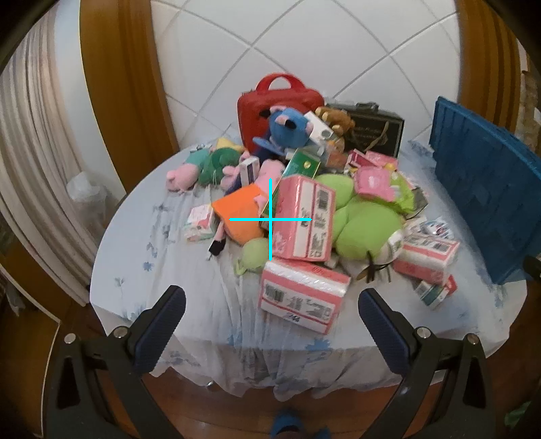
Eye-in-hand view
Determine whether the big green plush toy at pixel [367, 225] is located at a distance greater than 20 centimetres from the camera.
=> yes
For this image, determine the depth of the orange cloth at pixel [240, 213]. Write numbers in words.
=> thirty-seven centimetres
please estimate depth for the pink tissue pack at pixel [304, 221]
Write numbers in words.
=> twenty-eight centimetres
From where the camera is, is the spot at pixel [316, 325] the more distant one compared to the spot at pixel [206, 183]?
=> no
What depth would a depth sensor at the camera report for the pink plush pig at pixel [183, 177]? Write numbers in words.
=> fifty-eight centimetres
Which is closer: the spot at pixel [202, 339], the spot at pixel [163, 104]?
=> the spot at pixel [202, 339]
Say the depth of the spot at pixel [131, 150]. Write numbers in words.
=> ninety-one centimetres
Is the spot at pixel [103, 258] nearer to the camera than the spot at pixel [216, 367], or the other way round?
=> the spot at pixel [216, 367]
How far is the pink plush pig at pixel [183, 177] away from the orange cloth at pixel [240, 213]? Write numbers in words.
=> thirty-two centimetres
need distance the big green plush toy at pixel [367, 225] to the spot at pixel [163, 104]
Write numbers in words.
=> one hundred one centimetres
